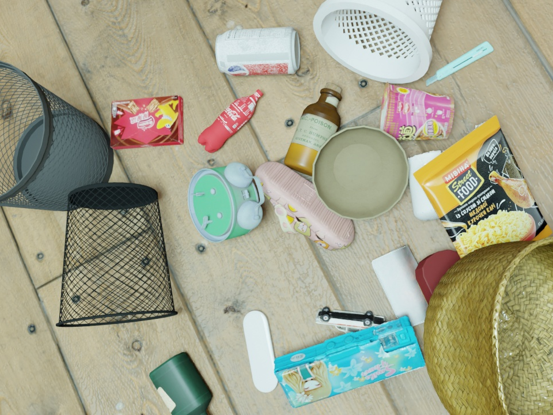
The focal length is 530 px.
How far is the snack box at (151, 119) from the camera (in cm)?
96.8
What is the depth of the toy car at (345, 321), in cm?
86.5
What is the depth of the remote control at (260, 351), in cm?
89.3
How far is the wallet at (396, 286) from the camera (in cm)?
86.5
